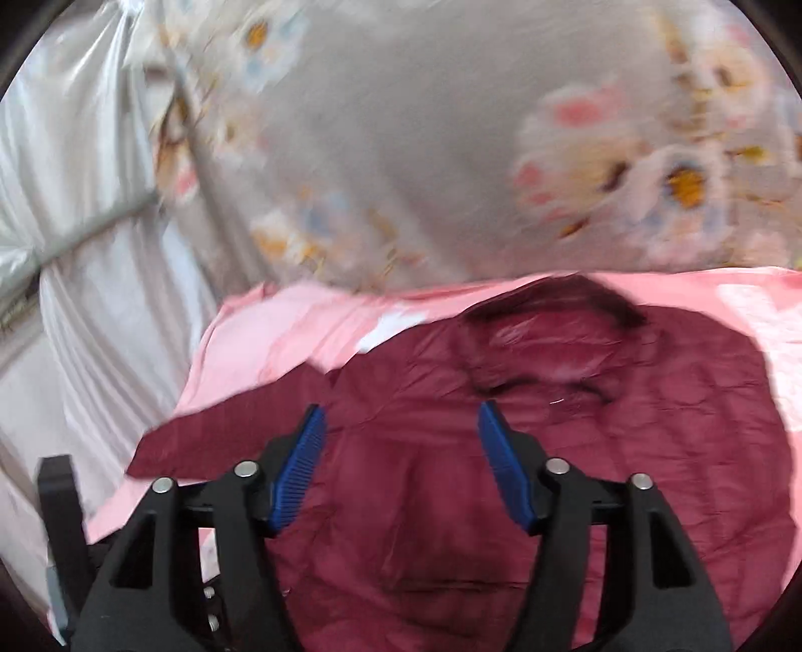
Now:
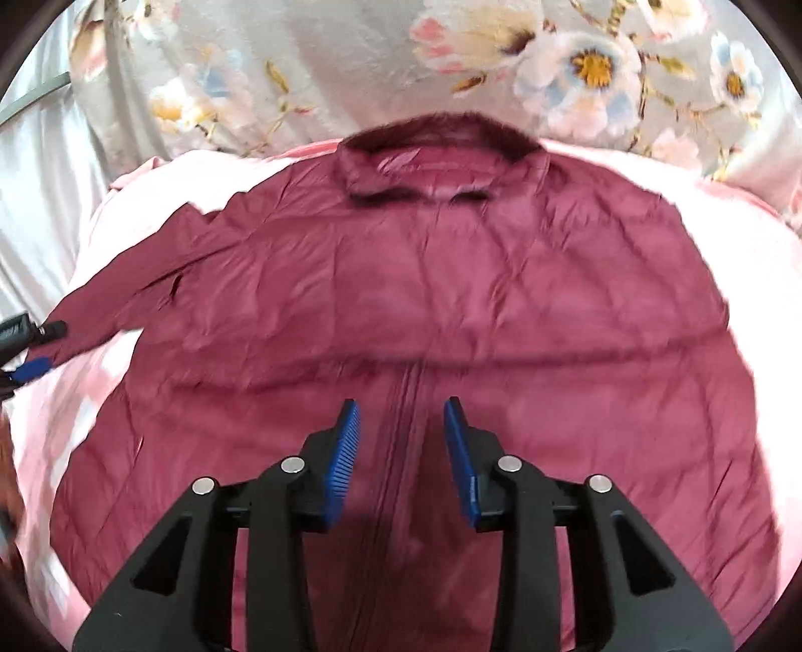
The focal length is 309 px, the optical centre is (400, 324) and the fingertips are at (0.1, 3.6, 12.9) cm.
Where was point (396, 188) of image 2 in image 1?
[516, 374]
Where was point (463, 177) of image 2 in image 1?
[578, 353]
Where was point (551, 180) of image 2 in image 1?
[659, 350]
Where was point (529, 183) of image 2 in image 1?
[641, 365]
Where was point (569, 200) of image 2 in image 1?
[677, 375]
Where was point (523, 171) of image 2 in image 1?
[634, 349]
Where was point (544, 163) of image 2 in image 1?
[653, 336]
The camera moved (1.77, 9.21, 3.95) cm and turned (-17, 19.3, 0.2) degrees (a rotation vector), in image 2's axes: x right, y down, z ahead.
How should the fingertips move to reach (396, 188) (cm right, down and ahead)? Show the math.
Same point in image 1: (516, 374)
Lens distortion: too large to triangulate
Estimated depth ≈ 28.2 cm
Right of the camera ≈ -0.4 cm
Down from the camera ≈ -13.4 cm
From the fingertips = (right, down, depth) - fingertips = (-0.4, -13.4, 28.2) - (0.1, 3.6, 12.9) = (-0.5, -17.0, 15.3) cm
Between the fingers? no
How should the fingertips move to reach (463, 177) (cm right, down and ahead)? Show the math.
Same point in image 1: (578, 353)
Lens distortion: too large to triangulate
Estimated depth ≈ 29.2 cm
Right of the camera ≈ 6.6 cm
Down from the camera ≈ -15.3 cm
From the fingertips = (right, down, depth) - fingertips = (6.6, -15.3, 29.2) - (0.1, 3.6, 12.9) = (6.5, -18.9, 16.3) cm
Between the fingers? no
